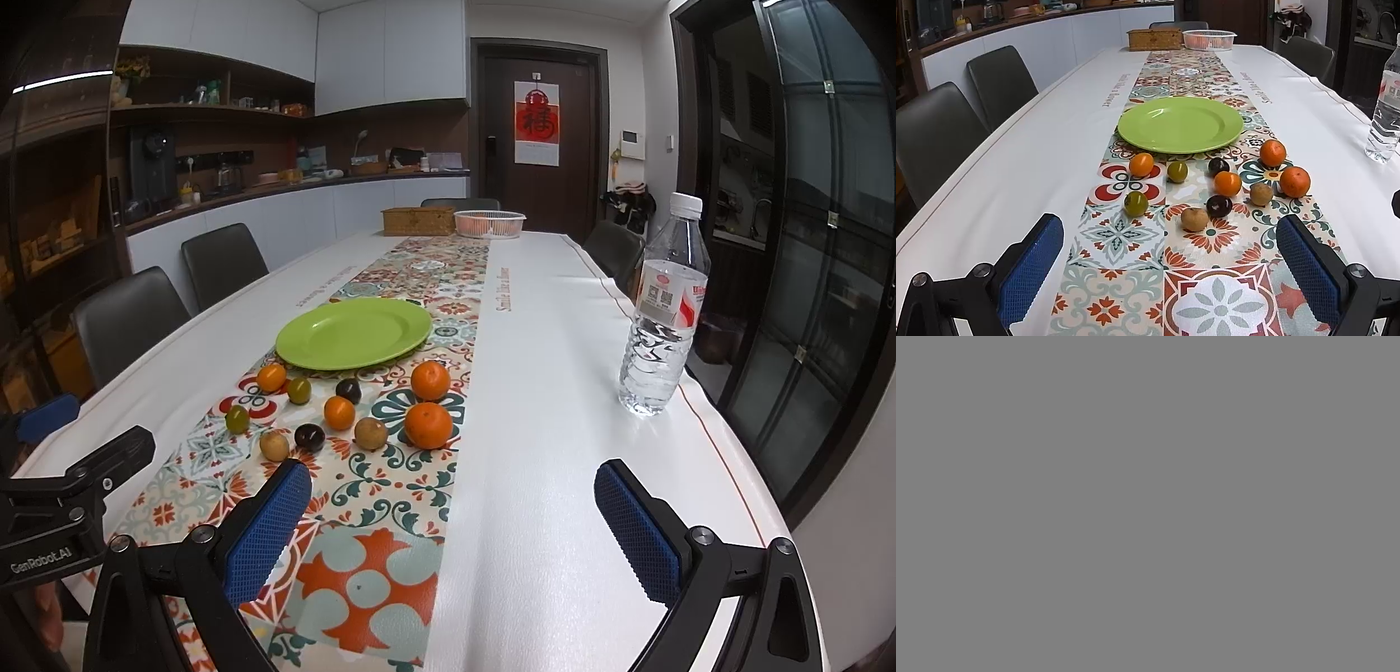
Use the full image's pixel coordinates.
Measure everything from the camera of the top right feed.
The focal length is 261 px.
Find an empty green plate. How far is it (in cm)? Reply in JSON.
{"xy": [1180, 124], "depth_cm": 47.0}
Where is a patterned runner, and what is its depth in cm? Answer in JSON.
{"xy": [1130, 256], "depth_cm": 23.8}
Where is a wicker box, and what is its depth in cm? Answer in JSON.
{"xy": [1154, 39], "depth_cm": 115.8}
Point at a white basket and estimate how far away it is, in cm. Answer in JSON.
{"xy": [1209, 39], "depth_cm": 111.8}
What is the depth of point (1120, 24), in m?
1.964
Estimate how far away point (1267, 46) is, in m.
2.335
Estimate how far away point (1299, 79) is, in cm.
75.5
